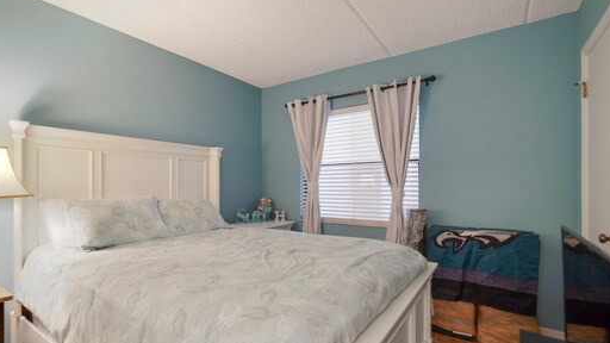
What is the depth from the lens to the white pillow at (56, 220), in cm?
199.8
